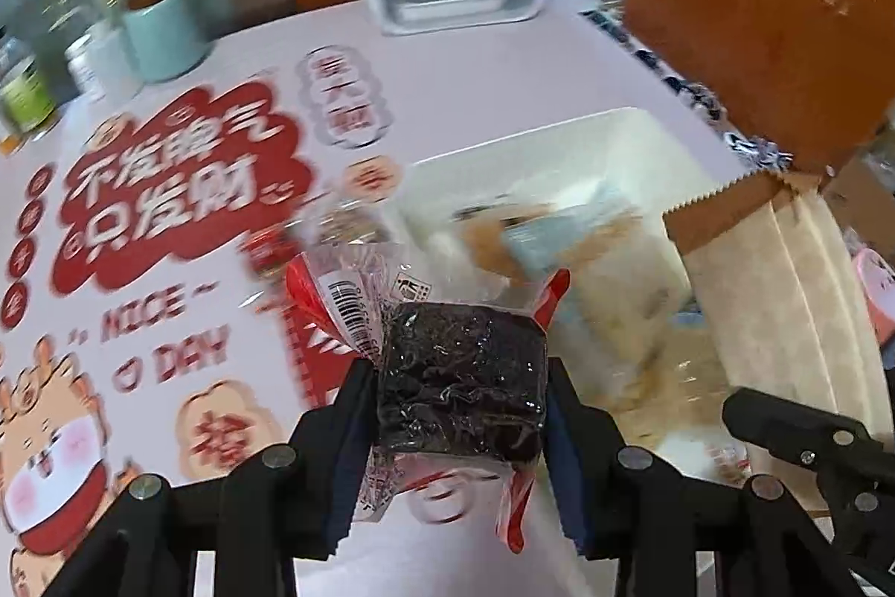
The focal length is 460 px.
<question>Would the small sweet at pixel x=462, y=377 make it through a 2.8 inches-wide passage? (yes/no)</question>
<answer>yes</answer>
